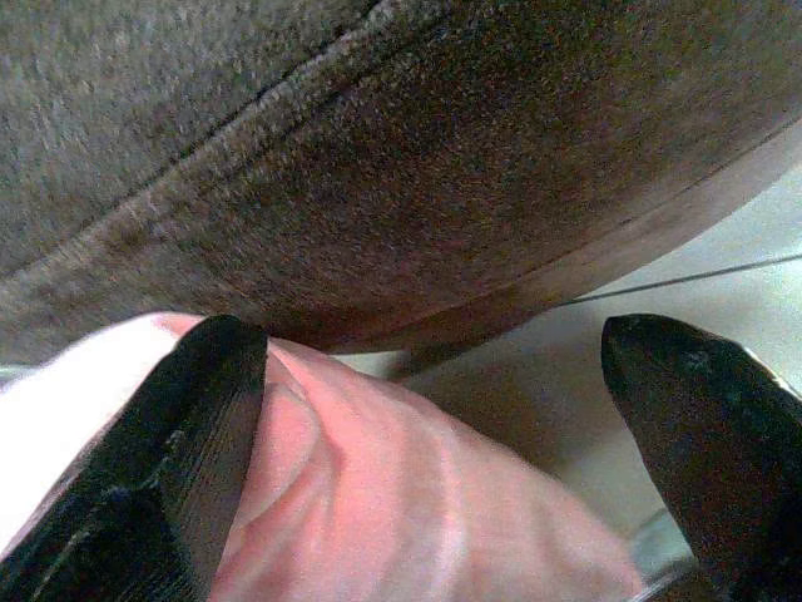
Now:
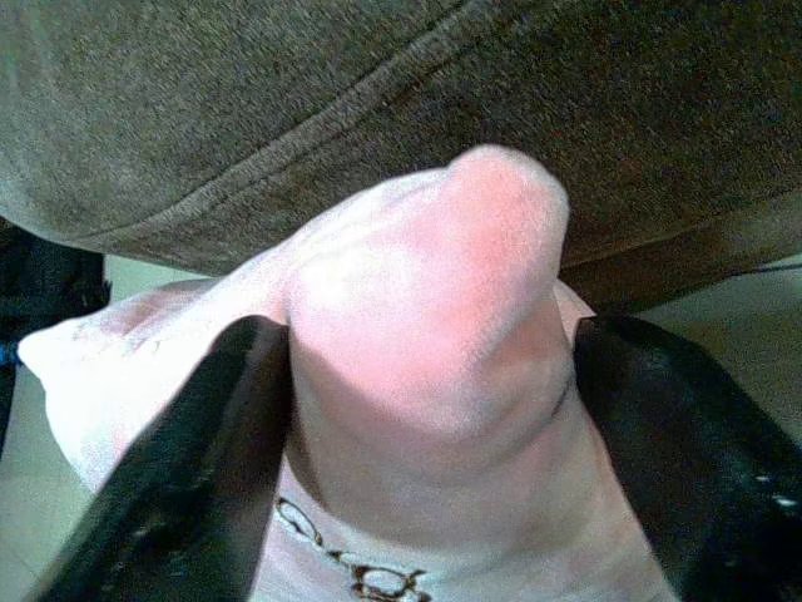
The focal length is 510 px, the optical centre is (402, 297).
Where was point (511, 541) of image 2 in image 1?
out of view
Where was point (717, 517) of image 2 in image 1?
on the gripper
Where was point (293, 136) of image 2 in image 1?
[26, 272]
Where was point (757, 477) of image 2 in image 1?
on the gripper
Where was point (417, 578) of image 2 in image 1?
out of view
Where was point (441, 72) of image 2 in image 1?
[158, 227]
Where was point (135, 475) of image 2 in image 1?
on the gripper
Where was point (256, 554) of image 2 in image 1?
on the gripper
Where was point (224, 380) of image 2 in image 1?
on the gripper
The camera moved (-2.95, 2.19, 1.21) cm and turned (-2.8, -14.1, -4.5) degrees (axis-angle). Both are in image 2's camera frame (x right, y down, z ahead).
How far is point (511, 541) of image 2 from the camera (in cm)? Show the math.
Same point in image 1: out of view, so can't triangulate
Estimated depth ≈ 9.2 cm
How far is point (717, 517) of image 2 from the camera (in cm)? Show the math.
Same point in image 1: it moves with the camera, so can't triangulate
Estimated depth ≈ 6.3 cm
